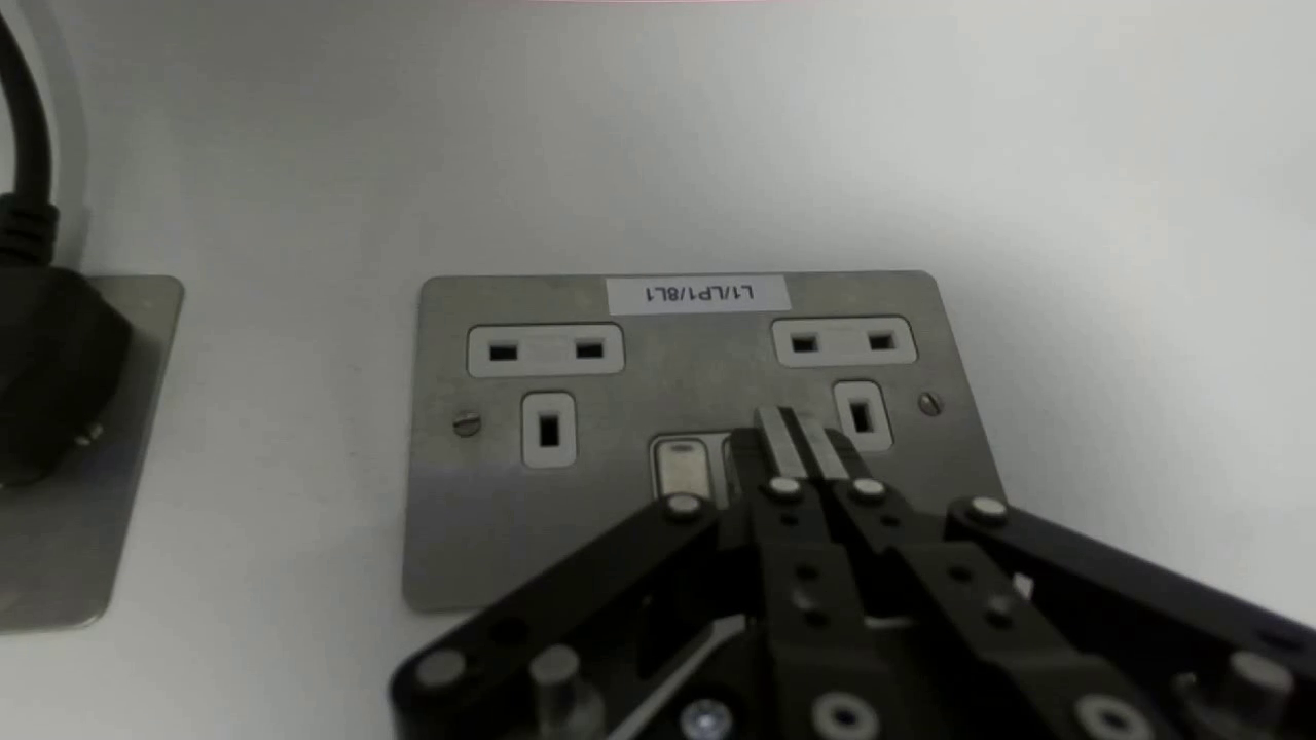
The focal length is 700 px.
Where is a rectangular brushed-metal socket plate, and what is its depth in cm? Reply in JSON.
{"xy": [695, 386], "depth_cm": 18.4}
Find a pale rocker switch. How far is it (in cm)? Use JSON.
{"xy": [682, 470], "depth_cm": 17.3}
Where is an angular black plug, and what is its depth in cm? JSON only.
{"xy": [51, 364], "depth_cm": 14.8}
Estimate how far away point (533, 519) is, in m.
0.164
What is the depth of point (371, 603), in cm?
15.3
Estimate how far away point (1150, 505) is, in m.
0.182
